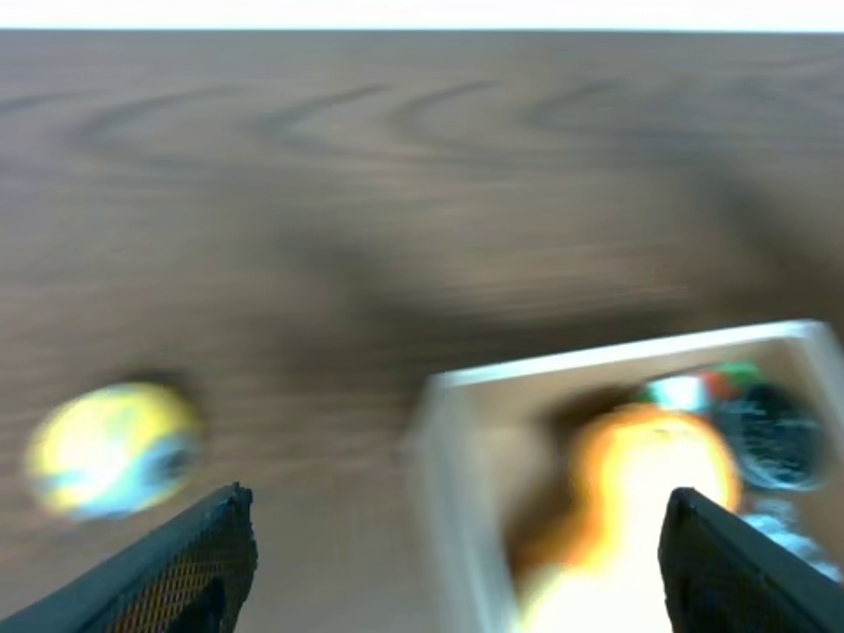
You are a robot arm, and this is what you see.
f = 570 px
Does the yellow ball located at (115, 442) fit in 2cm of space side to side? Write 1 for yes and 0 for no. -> 0
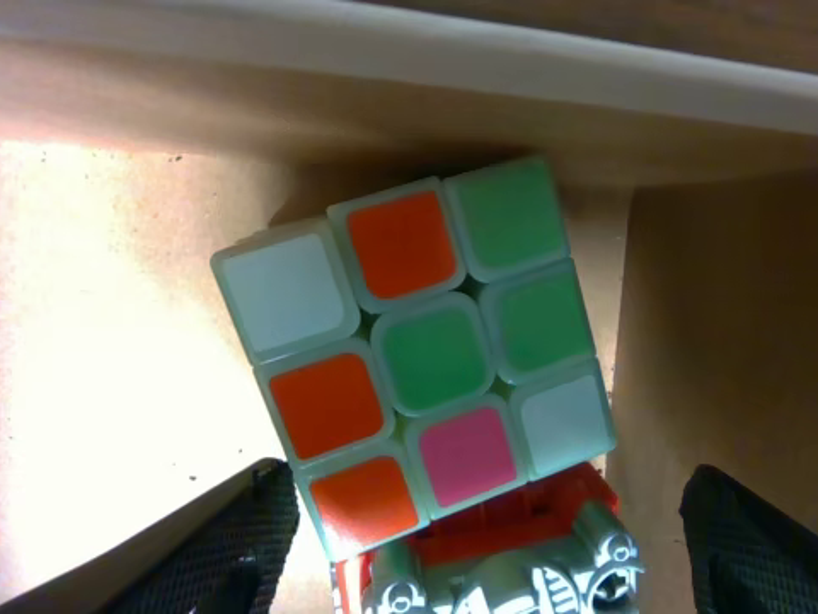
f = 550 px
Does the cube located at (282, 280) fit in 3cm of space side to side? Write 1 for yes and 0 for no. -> 1
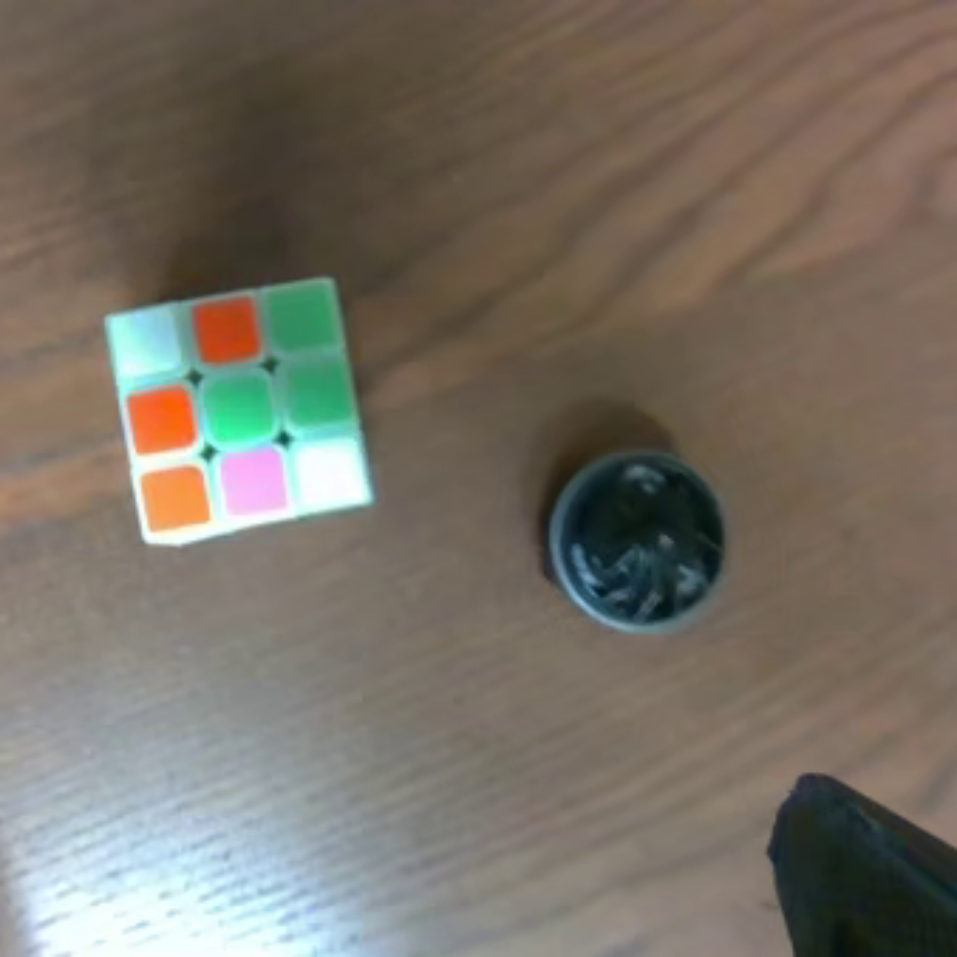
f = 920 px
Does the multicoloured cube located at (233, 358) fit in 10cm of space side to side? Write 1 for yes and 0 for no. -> 1
